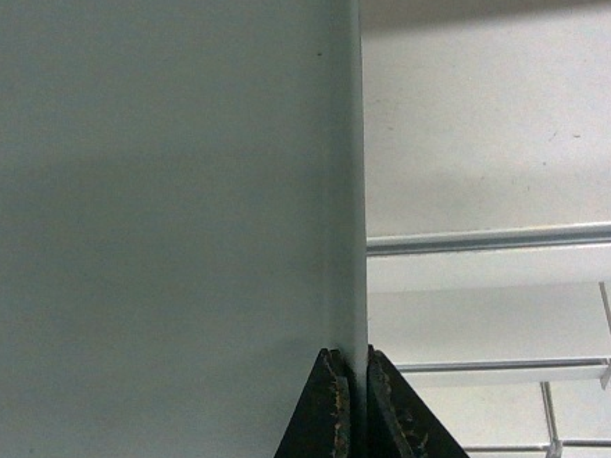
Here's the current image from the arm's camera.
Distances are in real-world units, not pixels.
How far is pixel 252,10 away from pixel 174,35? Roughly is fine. 0.02 meters
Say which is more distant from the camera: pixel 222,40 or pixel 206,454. pixel 222,40
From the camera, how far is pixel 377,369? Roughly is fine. 0.09 meters
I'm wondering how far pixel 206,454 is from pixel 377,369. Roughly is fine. 0.04 meters
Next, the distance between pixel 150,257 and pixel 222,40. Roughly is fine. 0.06 meters
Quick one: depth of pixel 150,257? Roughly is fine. 0.12 meters
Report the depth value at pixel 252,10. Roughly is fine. 0.14 meters
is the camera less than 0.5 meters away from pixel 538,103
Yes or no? yes
